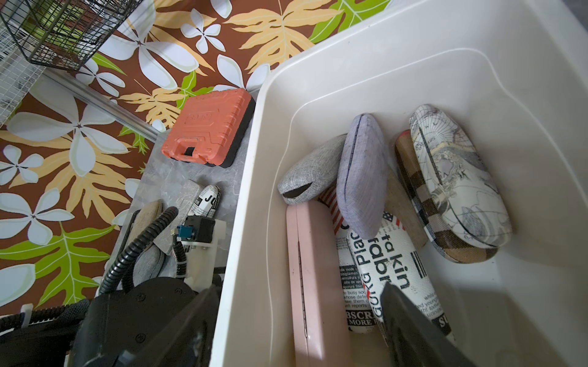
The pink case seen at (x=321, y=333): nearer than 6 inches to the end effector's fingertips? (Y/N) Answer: Y
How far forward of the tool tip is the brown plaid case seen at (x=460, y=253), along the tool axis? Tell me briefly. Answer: Looks like 3.4 inches.
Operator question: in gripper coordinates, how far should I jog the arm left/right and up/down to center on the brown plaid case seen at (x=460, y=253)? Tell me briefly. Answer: The gripper should go 6.2 inches right and 2.2 inches down.
